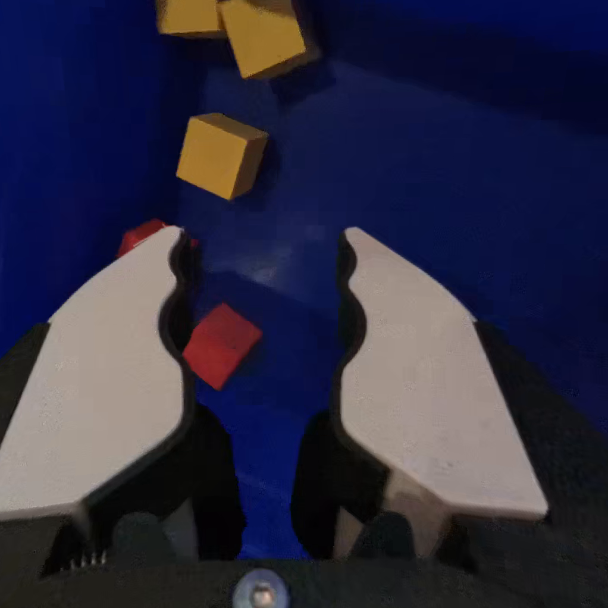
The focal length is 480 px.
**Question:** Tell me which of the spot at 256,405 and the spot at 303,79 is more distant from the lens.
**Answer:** the spot at 256,405

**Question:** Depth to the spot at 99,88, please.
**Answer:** roughly 6.6 inches

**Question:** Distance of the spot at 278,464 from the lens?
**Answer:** roughly 8.6 inches

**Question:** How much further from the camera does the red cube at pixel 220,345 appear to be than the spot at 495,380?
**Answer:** roughly 5.2 inches

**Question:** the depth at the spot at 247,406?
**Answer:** roughly 9.5 inches

